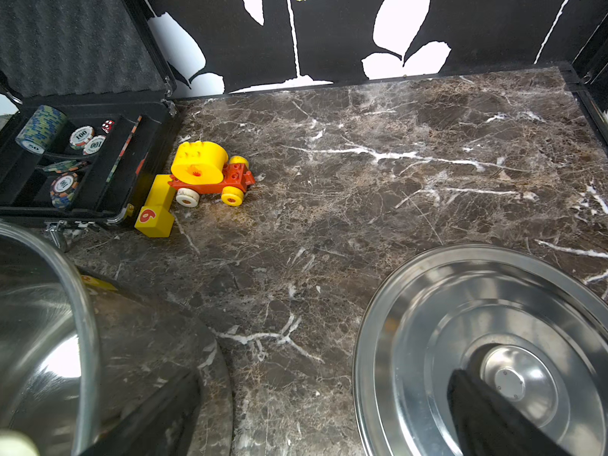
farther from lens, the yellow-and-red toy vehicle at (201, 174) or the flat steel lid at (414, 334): yellow-and-red toy vehicle
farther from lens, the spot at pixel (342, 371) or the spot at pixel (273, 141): spot at pixel (273, 141)
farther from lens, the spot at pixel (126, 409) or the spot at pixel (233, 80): spot at pixel (233, 80)
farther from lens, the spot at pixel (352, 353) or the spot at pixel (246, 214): spot at pixel (246, 214)
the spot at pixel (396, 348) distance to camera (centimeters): 24.2
